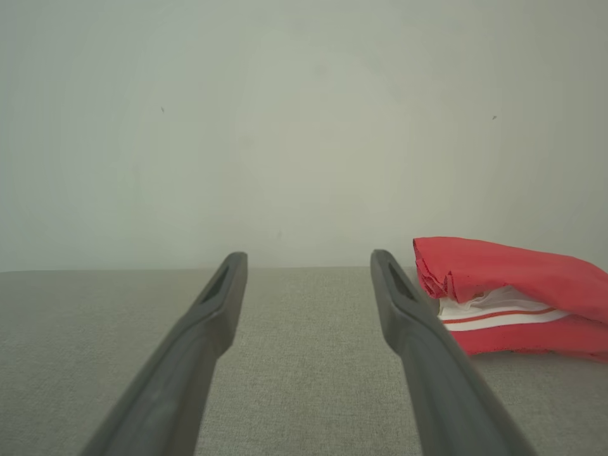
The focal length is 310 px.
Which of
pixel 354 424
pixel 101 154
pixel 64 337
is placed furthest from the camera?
pixel 101 154

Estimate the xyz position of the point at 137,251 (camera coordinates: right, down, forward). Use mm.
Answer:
(-357, 50, 679)

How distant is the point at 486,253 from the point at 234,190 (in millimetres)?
451

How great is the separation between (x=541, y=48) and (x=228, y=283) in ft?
2.12

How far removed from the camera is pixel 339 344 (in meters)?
0.29

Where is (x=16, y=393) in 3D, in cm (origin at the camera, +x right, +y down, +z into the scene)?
(-24.8, 14.2, 25.7)

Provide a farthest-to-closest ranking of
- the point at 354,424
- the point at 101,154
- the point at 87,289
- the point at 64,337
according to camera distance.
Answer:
the point at 101,154
the point at 87,289
the point at 64,337
the point at 354,424

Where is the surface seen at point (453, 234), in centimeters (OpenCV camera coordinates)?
(29.0, 1.2, 59.1)

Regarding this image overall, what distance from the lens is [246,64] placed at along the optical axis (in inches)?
21.81

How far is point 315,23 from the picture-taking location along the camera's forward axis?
524 mm

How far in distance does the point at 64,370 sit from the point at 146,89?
0.49 m

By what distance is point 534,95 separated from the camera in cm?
51.0

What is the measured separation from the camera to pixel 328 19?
0.52 metres

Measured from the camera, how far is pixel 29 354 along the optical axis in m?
0.30

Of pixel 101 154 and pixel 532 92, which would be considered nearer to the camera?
pixel 532 92

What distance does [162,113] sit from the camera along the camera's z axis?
592 mm

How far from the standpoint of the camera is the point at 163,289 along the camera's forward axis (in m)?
0.43

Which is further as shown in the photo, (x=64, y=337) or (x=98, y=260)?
(x=98, y=260)

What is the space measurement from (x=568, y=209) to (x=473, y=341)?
1.591 ft

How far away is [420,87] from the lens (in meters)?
0.53

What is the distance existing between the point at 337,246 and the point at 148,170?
39.7 centimetres

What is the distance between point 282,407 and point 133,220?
1.859 ft

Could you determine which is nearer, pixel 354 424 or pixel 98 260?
pixel 354 424
